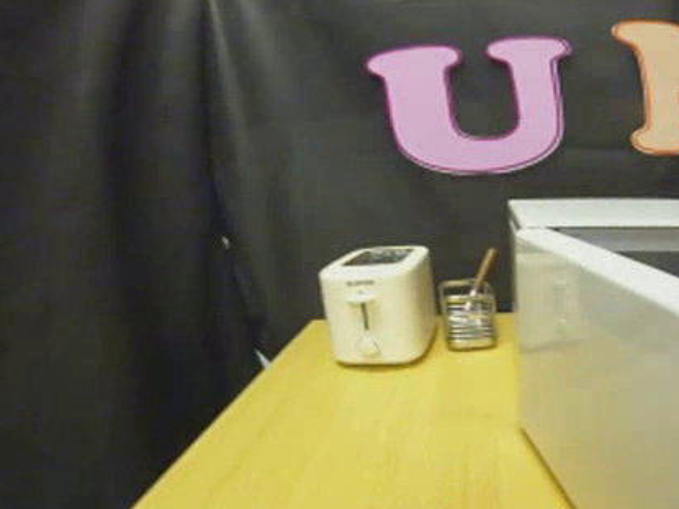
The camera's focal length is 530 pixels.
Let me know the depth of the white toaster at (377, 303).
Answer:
It's about 26.6 inches away.
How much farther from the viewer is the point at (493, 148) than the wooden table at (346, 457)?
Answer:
About 12.8 inches.
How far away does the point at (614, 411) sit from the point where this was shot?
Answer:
Estimated at 10.1 inches.
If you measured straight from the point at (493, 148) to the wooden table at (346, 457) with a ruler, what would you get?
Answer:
They're about 23.0 inches apart.
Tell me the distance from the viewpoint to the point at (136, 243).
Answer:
Its depth is about 31.0 inches.
